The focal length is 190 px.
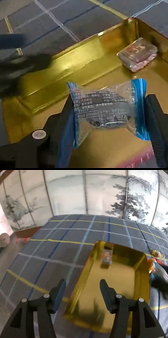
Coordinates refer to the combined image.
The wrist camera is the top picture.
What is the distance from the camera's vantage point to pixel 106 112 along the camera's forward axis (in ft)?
0.37

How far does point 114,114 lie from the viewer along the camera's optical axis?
0.11 metres

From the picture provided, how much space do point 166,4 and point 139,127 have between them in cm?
34.6

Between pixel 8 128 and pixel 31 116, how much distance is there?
63 mm

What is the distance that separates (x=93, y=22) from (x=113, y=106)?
29.6 centimetres

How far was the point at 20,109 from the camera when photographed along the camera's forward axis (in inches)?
10.94

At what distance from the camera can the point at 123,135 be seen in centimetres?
21.8

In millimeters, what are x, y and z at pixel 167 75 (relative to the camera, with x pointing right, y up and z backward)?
(118, 9, -246)

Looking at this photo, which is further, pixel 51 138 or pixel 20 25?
pixel 20 25

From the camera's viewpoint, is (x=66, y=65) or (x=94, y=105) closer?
(x=94, y=105)

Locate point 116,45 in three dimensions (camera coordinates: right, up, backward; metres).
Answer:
(0.053, 0.062, -0.295)

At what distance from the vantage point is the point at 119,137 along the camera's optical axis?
21.8 cm

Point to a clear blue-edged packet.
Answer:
(109, 109)

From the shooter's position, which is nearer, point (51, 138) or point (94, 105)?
point (51, 138)

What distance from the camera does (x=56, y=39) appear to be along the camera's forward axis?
375 mm

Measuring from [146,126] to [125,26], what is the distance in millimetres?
209

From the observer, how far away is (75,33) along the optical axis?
14.51 inches

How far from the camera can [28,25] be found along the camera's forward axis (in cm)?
45.0
